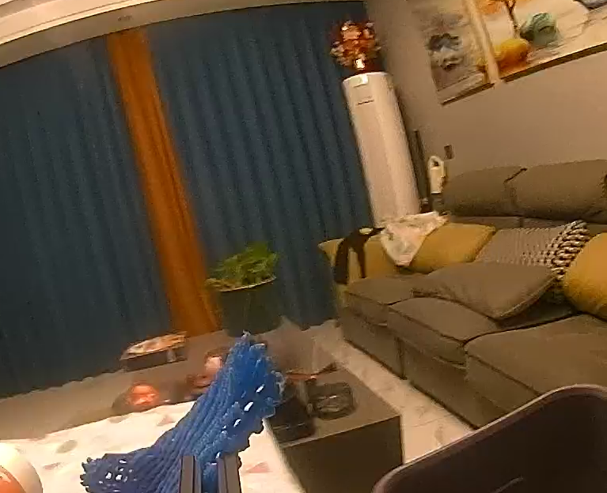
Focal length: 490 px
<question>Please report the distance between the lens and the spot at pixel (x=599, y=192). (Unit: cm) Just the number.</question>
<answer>169</answer>
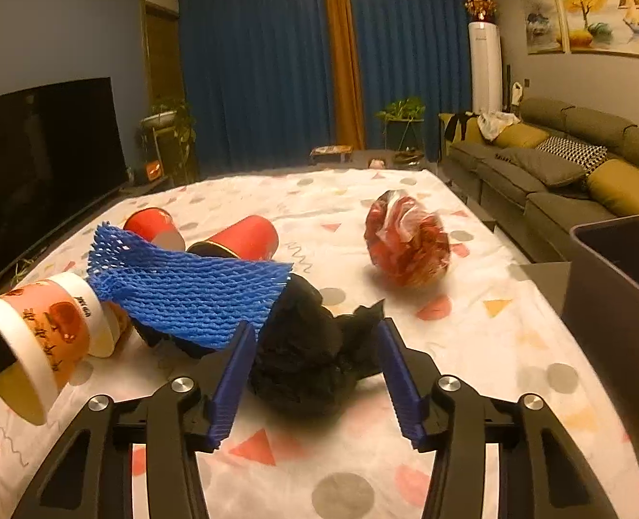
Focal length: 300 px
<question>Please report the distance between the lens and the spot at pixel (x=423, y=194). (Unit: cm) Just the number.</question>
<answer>46</answer>
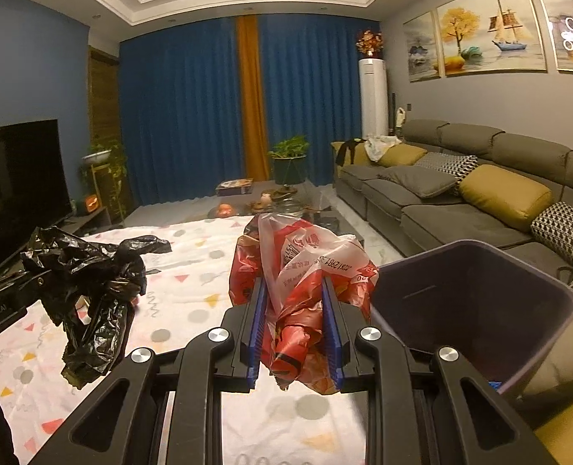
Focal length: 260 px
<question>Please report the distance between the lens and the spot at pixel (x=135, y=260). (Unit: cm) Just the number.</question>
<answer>18</answer>
